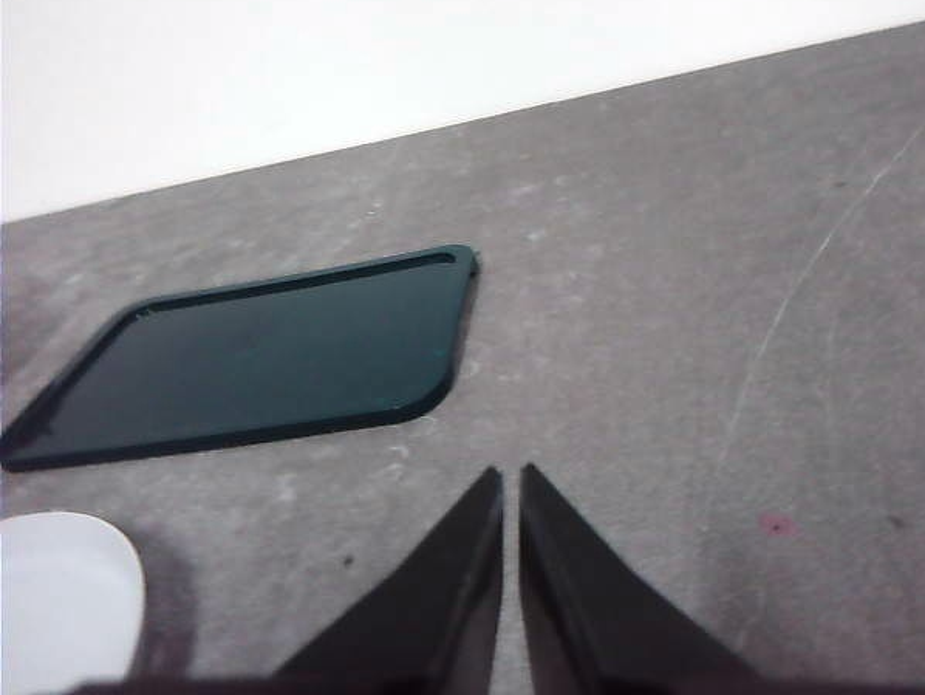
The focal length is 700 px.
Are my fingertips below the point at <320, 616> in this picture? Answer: no
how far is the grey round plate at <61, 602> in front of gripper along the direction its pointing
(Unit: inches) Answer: 4.8
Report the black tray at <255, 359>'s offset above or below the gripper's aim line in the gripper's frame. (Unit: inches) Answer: 3.9 down
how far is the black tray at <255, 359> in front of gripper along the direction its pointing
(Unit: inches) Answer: 10.7
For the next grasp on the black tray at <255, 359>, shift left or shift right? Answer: left
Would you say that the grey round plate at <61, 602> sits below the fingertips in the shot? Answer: yes
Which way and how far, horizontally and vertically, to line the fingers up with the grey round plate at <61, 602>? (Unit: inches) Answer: 7.2 left, 5.5 down
